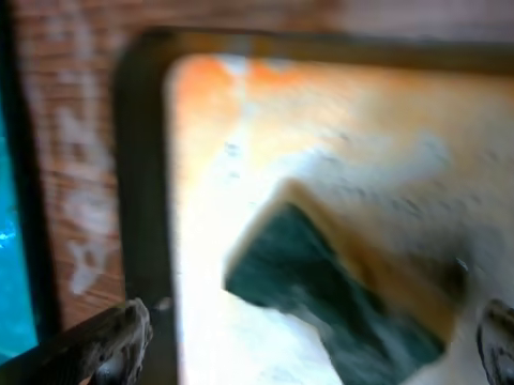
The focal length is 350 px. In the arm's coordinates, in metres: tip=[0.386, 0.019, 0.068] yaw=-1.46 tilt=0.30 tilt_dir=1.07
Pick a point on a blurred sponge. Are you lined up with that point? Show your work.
Blurred sponge: pixel (335, 289)
Where the gripper would land: (346, 234)
Error right in the picture ≈ -0.004 m
Error up in the picture ≈ -0.023 m
Picture right, in the arm's axes = (cos(yaw), sin(yaw)) = (cos(-1.46), sin(-1.46)) = (0.111, -0.994)
Picture up, in the arm's axes = (-sin(yaw), cos(yaw)) = (0.994, 0.111)
Move = error right * picture right + error up * picture up = -0.004 * (0.111, -0.994) + (-0.023) * (0.994, 0.111) = (-0.023, 0.001) m
Goal = tip + move = (0.386, 0.019) + (-0.023, 0.001) = (0.363, 0.020) m
Distance to move = sqrt((-0.023)^2 + 0.001^2) = 0.023 m
Lined up (within 0.02 m)? 0.023 >= 0.02, so no
